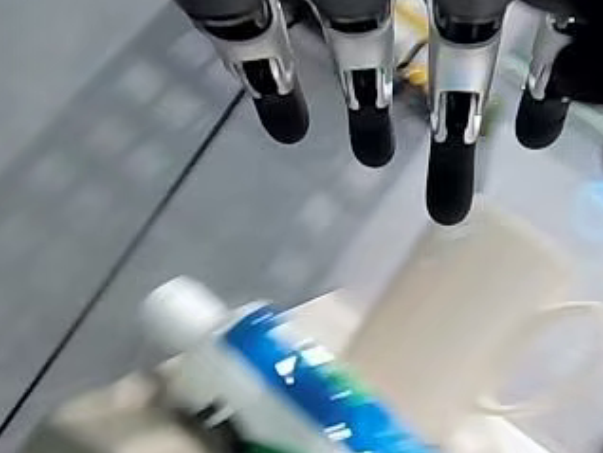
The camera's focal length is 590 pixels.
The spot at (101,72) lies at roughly 679 mm from the camera.
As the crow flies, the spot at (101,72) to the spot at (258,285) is 280 mm.
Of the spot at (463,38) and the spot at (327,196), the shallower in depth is the spot at (463,38).
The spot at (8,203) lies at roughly 680 mm from the camera.
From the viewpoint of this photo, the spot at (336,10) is 121 mm away.
